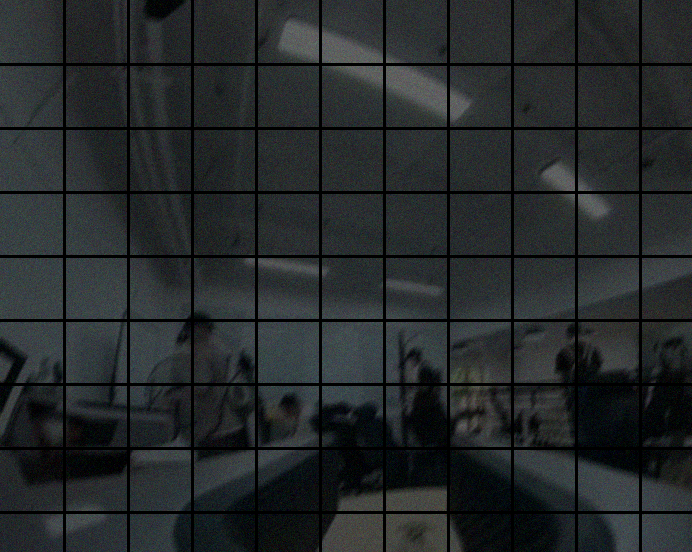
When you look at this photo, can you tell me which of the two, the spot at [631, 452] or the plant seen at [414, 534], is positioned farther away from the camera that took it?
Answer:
The spot at [631, 452].
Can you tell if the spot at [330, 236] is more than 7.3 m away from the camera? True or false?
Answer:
False.
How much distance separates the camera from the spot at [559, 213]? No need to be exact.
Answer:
I'd say 3.7 m.
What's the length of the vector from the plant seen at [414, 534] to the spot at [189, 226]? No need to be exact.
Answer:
I get 5.0 m.
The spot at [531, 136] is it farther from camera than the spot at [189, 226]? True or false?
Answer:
False.
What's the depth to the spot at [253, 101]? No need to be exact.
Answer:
It's 2.6 m away.
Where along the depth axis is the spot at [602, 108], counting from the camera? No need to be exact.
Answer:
Estimated at 1.9 m.
